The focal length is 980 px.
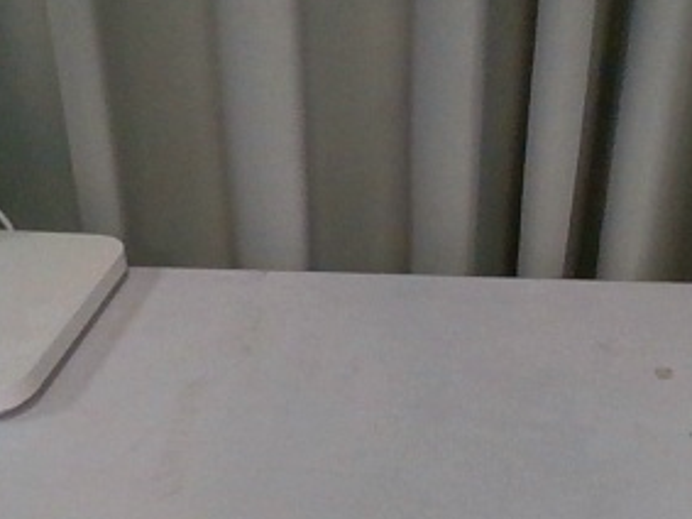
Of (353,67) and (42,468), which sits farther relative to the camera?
(353,67)

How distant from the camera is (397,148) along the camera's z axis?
56.9 centimetres

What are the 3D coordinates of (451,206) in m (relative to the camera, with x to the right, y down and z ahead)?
(0.060, -0.029, 0.561)

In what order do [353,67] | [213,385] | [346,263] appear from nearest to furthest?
[213,385]
[353,67]
[346,263]

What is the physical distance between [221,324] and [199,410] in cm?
7.9

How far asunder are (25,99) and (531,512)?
0.388 m

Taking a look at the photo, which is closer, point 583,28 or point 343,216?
point 583,28

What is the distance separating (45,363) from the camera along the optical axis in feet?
1.477

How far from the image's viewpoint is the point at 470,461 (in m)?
0.398

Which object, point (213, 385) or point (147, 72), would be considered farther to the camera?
point (147, 72)

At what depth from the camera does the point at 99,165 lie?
0.572 m

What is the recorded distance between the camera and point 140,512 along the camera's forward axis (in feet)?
1.226

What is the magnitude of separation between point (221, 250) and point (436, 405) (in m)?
0.220

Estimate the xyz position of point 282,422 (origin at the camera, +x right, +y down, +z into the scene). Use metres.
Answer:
(-0.028, 0.072, 0.427)

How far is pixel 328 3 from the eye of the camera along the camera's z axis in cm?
53.6

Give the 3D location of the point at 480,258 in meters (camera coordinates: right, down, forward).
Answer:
(0.081, 0.000, 0.588)

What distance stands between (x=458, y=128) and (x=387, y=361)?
14.4cm

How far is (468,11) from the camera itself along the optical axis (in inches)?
19.97

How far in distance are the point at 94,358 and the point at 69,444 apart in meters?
0.071

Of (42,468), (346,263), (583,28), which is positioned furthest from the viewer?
(346,263)

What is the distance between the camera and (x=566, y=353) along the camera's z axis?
475 millimetres

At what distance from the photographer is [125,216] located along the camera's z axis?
604 millimetres

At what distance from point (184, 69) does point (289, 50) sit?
2.72 inches
